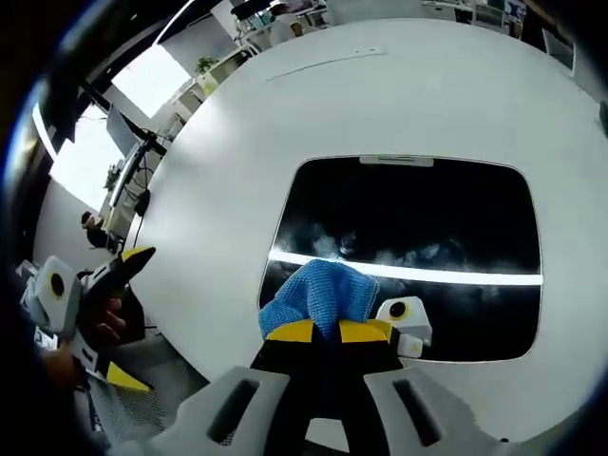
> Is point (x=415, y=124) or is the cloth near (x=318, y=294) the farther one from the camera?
point (x=415, y=124)
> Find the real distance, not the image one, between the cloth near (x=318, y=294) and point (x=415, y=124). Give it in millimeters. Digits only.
193
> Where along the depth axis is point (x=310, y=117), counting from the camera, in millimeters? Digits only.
242
